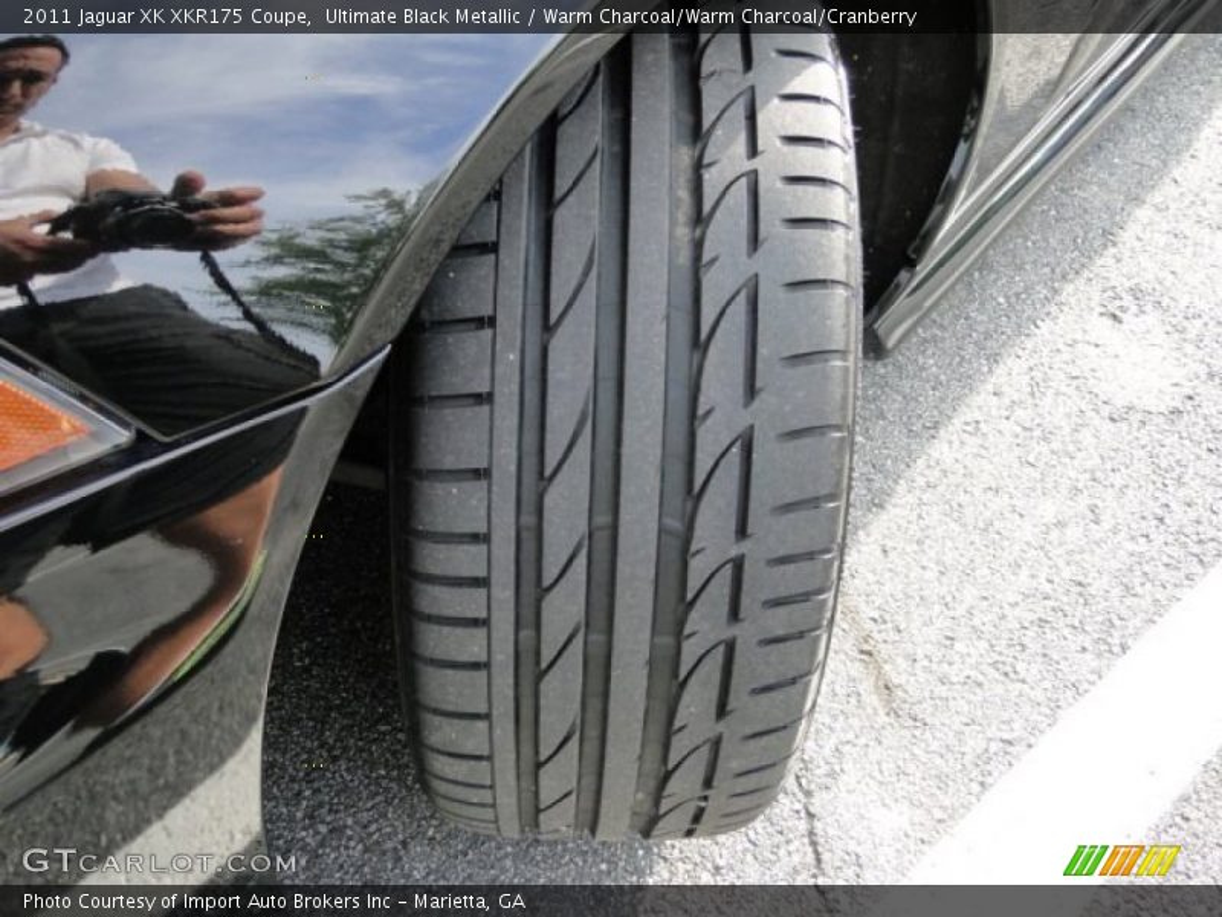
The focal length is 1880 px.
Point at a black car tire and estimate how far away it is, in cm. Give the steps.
Position in the image: (636, 447)
Edges: (562, 832), (721, 31)
Size in the image = sqrt((721 - 562)**2 + (832 - 31)**2) = 817 px
Real size ~ 48.0 cm
Depth = focal length * real size / size in the image = 1880 * 48.0 / 817 = 110.5 cm
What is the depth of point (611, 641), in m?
1.14
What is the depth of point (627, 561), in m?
1.11
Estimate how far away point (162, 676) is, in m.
0.97
